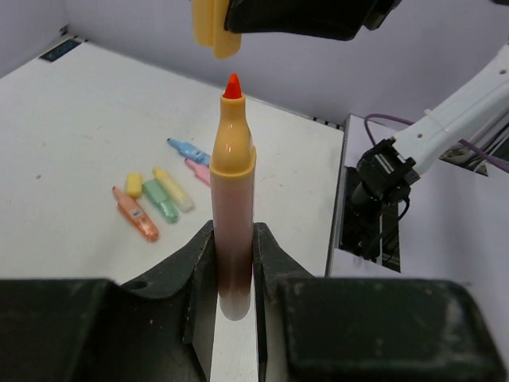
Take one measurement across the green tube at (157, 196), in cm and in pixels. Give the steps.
Physical size: about 8.5 cm
Edges: (145, 181), (177, 220)
Apparent size = sqrt((177 - 145)^2 + (220 - 181)^2) = 50 px
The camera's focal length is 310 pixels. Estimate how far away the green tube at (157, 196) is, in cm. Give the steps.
Depth = focal length * physical size / apparent size = 310 * 8.5 / 50 = 52.7 cm
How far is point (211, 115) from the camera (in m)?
0.671
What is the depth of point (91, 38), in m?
0.793
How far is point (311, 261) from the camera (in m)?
0.502
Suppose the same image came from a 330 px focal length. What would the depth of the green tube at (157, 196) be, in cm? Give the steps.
Depth = focal length * physical size / apparent size = 330 * 8.5 / 50 = 56.1 cm
